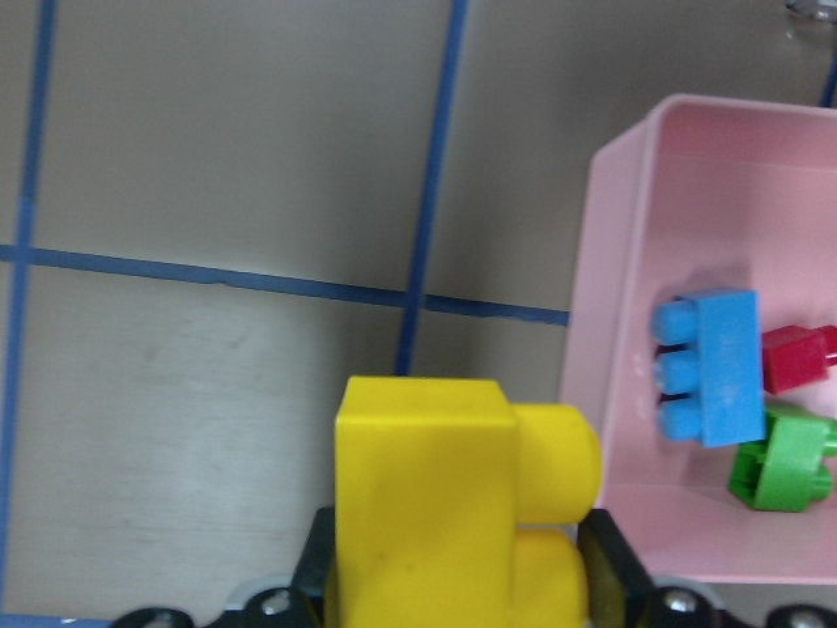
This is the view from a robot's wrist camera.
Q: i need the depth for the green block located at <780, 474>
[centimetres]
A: 38.7 cm
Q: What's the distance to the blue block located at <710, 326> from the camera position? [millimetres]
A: 381 mm
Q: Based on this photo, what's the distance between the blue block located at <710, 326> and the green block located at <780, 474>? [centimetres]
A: 10.6 cm
